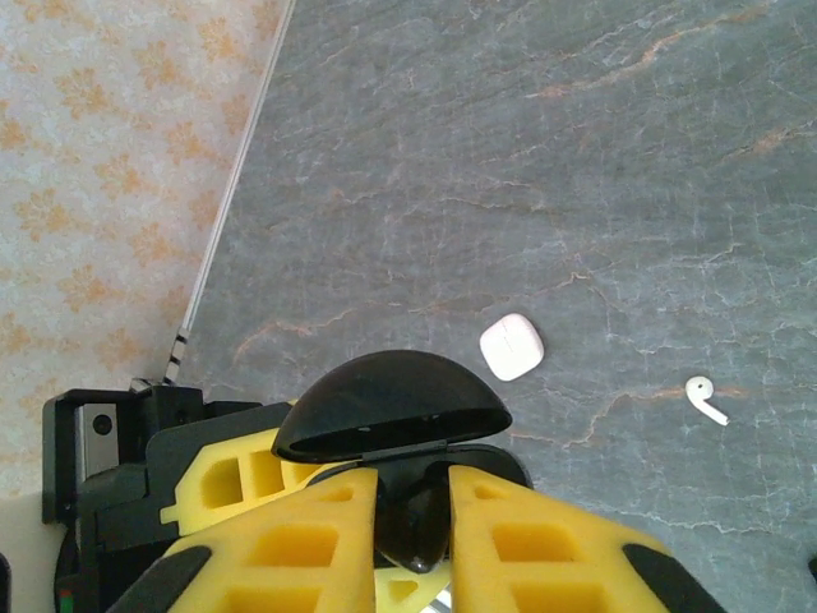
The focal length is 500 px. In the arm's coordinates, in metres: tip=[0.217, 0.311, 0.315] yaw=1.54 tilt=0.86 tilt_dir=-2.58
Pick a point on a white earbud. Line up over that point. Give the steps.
White earbud: at (702, 400)
Where the gripper would land: (422, 488)
Offset right in the image ≈ 0.032 m
Offset up in the image ≈ 0.024 m
Image right, in the arm's axes = (cos(yaw), sin(yaw)) = (cos(1.54), sin(1.54)) = (0.031, 1.000)
Image up, in the arm's axes = (-sin(yaw), cos(yaw)) = (-1.000, 0.031)
Move = offset right · image right + offset up · image up = 0.032 · (0.031, 1.000) + 0.024 · (-1.000, 0.031) = (-0.023, 0.033) m
Goal = tip + move = (0.217, 0.311) + (-0.023, 0.033) = (0.194, 0.344) m
Length of the move = √((-0.023)² + 0.033²) = 0.040 m
Lined up to begin with (within 0.02 m)? 0.040 ≥ 0.02, so no
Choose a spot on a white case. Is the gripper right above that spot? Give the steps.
White case: at (512, 348)
Where the gripper would land: (422, 488)
Offset right in the image ≈ -0.089 m, after correcting for the viewing angle (in raw pixels, the point is right of the landing spot)
Offset up in the image ≈ 0.065 m
Image right, in the arm's axes = (cos(yaw), sin(yaw)) = (cos(1.54), sin(1.54)) = (0.031, 1.000)
Image up, in the arm's axes = (-sin(yaw), cos(yaw)) = (-1.000, 0.031)
Move = offset right · image right + offset up · image up = -0.089 · (0.031, 1.000) + 0.065 · (-1.000, 0.031) = (-0.068, -0.087) m
Goal = tip + move = (0.217, 0.311) + (-0.068, -0.087) = (0.149, 0.224) m
Length of the move = √((-0.068)² + (-0.087)²) = 0.110 m
Lined up (within 0.02 m)? 0.110 ≥ 0.02, so no
